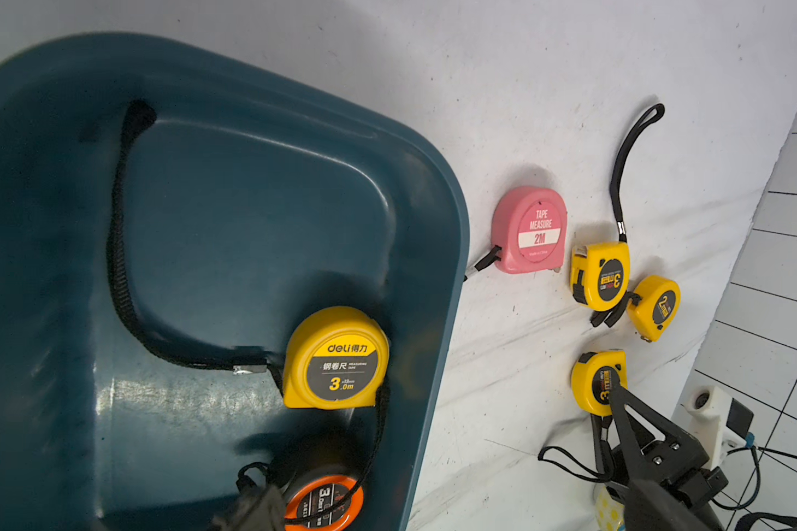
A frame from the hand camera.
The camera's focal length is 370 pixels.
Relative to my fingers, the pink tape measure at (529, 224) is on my right.
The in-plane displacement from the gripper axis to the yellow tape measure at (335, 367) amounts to 5.6 centimetres left and 3.9 centimetres down.
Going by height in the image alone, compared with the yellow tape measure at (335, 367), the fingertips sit lower.
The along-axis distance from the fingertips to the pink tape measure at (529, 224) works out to 18.7 centimetres.
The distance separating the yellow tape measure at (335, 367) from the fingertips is 12.0 centimetres.
